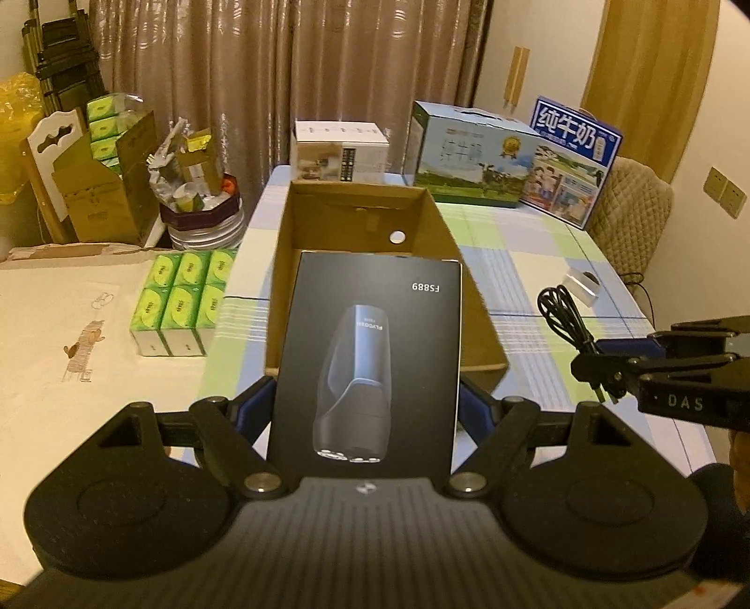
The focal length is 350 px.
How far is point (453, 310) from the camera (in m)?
0.152
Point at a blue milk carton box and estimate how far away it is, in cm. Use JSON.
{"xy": [574, 159], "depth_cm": 68.6}
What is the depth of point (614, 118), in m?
0.692
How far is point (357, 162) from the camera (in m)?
0.661
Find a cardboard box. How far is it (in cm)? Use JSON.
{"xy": [469, 155], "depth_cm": 68.3}
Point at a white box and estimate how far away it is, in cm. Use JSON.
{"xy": [332, 151], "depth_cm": 63.3}
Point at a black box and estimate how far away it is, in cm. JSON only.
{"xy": [368, 388], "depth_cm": 13.6}
